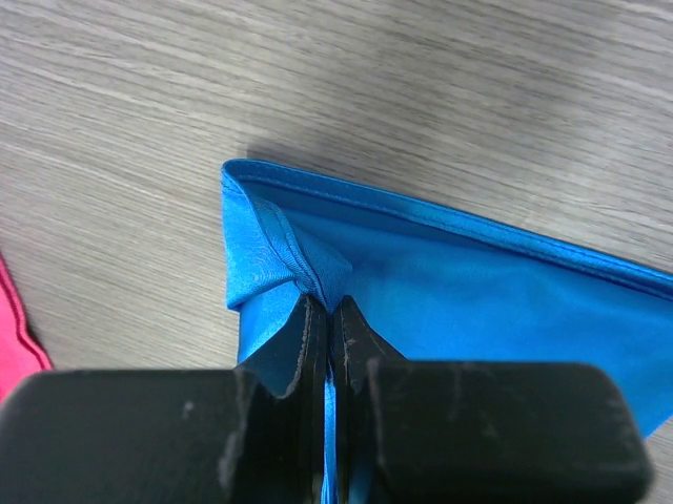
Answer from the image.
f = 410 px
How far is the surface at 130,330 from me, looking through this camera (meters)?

I'd say 0.223 meters.

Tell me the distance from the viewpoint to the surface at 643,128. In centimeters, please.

I'd say 11.8 centimeters.

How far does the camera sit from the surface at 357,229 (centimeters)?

The surface at 357,229 sits about 15.6 centimeters away.

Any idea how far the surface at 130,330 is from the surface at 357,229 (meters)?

approx 0.146 meters

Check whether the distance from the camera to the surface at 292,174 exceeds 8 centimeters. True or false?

True.

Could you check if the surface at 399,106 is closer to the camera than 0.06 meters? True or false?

False.

